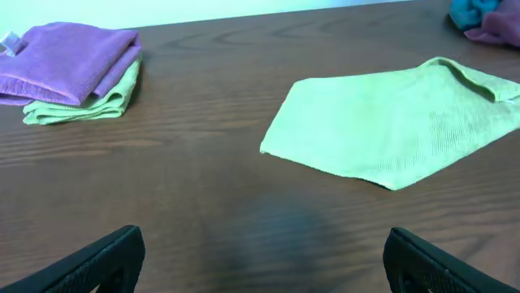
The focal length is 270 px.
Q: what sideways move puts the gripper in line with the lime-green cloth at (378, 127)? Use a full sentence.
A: Taken left-right from the claw, the lime-green cloth at (378, 127) is located 5.6 inches to the right.
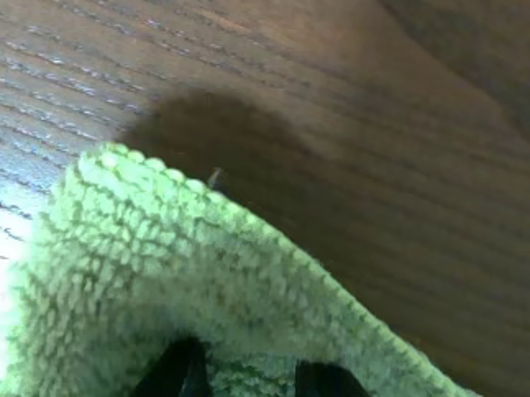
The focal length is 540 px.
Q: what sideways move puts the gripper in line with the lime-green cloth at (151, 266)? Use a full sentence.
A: Taken left-right from the claw, the lime-green cloth at (151, 266) is located 0.6 inches to the left.
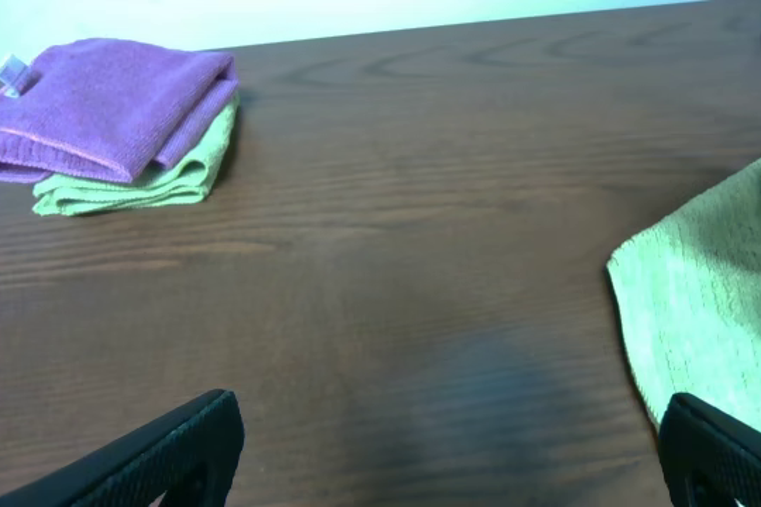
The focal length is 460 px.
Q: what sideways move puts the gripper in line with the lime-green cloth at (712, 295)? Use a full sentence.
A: Taken left-right from the claw, the lime-green cloth at (712, 295) is located 6.3 inches to the right.
